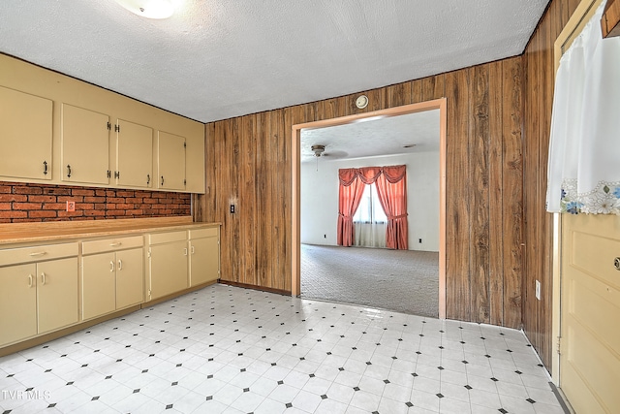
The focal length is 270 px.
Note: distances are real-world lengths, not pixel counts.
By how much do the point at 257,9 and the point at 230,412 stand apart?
8.29ft

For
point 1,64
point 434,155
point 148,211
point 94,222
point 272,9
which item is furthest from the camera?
point 434,155

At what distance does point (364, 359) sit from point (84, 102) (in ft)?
12.0

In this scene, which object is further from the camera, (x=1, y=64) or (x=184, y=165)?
(x=184, y=165)

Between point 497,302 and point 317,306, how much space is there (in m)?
1.83

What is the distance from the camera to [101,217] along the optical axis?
328 centimetres

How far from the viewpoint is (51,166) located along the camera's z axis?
2.60 meters

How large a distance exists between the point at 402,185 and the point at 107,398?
687 centimetres

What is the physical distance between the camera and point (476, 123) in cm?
262

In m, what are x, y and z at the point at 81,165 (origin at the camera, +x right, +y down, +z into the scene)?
(-2.39, -0.44, 2.83)

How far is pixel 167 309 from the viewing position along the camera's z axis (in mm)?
3115

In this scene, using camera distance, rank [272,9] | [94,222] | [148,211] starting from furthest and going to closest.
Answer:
[148,211] > [94,222] > [272,9]

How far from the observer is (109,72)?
8.62ft

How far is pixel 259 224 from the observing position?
3.85 m

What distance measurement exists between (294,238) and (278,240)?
0.24 meters

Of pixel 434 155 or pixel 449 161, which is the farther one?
pixel 434 155

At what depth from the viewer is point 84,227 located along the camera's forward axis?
3.08 meters

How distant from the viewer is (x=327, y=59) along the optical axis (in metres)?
2.47

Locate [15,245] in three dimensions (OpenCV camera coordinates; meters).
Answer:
(-2.32, 0.30, 2.12)

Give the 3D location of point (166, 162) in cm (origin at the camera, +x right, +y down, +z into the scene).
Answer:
(-200, -62, 374)

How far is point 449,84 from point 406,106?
442 mm

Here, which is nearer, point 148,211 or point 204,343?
point 204,343

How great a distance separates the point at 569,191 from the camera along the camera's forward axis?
1.42 meters
